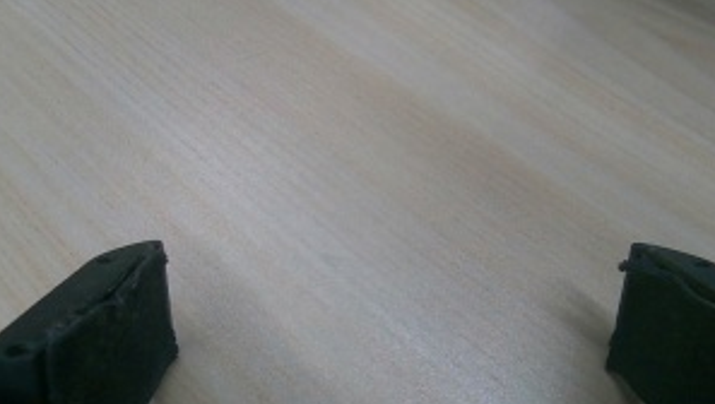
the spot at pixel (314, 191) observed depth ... 12.1 centimeters
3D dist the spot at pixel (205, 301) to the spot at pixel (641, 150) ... 10.8 centimeters
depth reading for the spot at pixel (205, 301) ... 10.7 centimeters
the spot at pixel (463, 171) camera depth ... 12.5 centimeters
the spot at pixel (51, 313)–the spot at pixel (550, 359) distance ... 8.7 centimeters
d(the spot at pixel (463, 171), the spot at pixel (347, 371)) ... 5.4 centimeters
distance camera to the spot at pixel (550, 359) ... 10.3 centimeters
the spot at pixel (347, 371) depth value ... 10.0 centimeters
